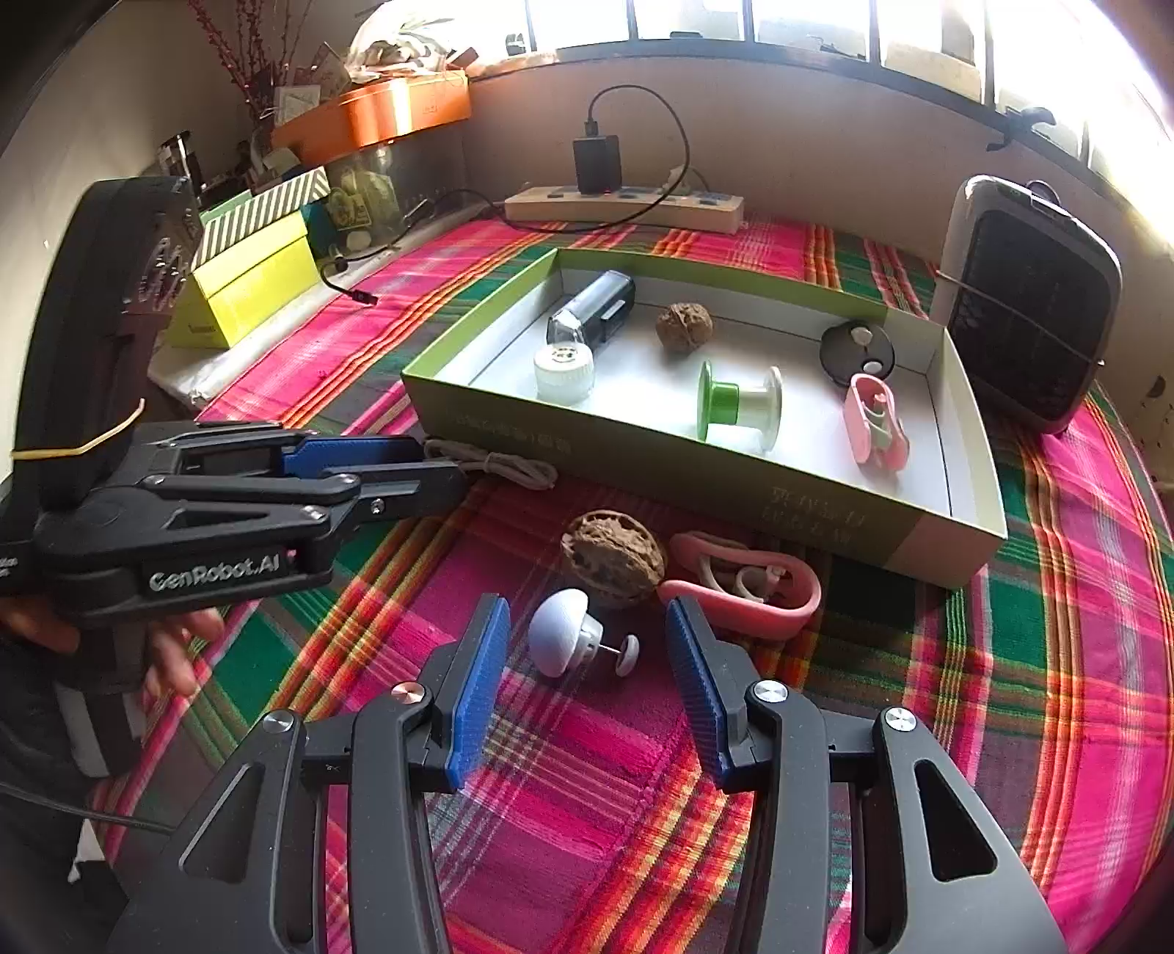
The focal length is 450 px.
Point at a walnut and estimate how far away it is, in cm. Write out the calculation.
Location: (613, 555)
Edges: (578, 516), (647, 595)
Span in pixels = √((647 − 578)² + (595 − 516)²) = 105 px
Real span ≈ 3.1 cm
Depth = focal length × real span / span in pixels = 450 × 3.1 / 105 = 13.3 cm
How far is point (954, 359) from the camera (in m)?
0.159
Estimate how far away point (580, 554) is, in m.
0.128
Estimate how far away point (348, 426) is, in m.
0.218
